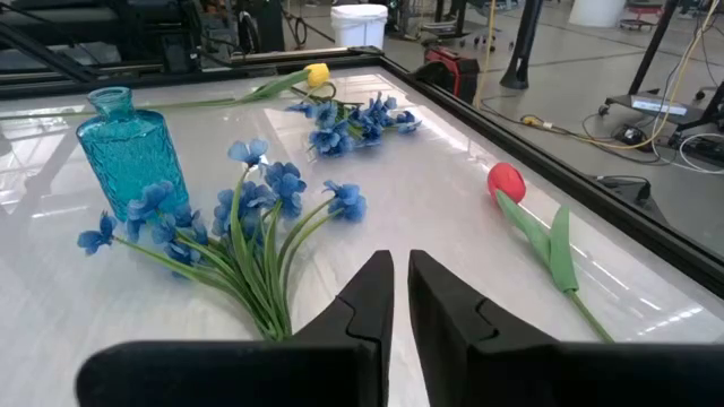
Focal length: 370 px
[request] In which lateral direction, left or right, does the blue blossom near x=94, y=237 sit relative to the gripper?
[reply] left
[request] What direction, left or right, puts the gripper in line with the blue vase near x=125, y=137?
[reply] left
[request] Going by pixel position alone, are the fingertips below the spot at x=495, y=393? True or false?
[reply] false
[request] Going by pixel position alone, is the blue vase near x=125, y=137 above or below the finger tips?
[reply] above
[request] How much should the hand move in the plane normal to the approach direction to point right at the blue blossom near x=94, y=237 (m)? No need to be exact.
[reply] left: 0.22 meters, down: 0.06 meters
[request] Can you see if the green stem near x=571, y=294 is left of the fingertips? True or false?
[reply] false
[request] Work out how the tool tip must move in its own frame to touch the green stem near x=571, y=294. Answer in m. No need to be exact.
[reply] right: 0.14 meters, down: 0.10 meters, forward: 0.14 meters
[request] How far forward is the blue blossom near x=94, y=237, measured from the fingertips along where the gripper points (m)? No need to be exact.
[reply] 0.15 meters
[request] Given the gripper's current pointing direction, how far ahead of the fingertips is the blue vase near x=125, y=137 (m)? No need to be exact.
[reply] 0.18 meters
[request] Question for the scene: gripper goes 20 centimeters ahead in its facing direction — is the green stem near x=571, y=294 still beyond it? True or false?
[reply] false
